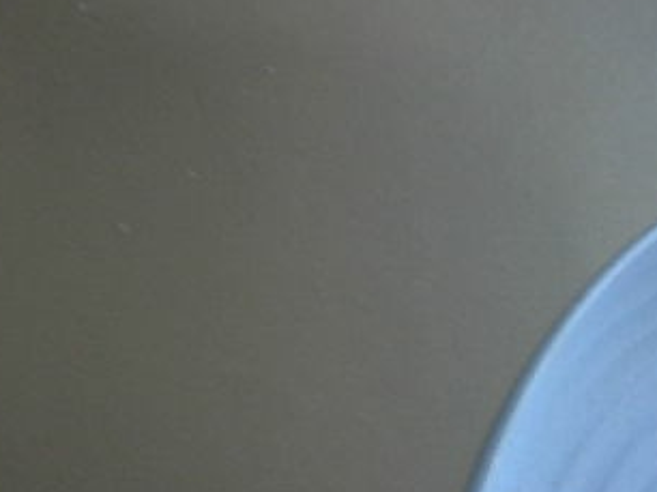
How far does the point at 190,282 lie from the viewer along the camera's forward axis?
0.292m

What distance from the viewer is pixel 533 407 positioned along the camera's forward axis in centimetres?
18.4

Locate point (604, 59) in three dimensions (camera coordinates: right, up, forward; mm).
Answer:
(100, 68, 359)

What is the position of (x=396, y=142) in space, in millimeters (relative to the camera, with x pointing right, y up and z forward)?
(22, 33, 324)

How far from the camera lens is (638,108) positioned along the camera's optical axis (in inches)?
14.23

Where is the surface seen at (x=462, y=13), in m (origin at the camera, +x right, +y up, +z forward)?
(0.046, 0.079, 0.340)

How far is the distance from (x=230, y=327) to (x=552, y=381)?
0.423 feet

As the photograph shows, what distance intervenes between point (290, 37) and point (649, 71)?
0.139m

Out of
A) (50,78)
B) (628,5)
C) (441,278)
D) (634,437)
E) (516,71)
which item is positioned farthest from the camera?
(628,5)

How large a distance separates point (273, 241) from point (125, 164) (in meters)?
0.049

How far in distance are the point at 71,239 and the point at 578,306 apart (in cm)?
15.3

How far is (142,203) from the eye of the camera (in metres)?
0.290

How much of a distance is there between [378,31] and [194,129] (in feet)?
0.238

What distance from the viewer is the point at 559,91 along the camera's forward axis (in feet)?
1.148

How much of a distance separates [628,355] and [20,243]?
0.166 m

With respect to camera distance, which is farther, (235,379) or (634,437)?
(235,379)

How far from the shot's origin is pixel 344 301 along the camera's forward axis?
1.012 feet

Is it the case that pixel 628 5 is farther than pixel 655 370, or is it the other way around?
pixel 628 5

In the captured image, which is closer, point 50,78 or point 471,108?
point 50,78

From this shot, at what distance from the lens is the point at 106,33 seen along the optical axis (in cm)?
29.4

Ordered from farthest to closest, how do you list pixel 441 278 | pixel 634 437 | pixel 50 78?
pixel 441 278
pixel 50 78
pixel 634 437

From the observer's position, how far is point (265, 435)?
0.293 metres

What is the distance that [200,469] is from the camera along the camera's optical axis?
11.19 inches
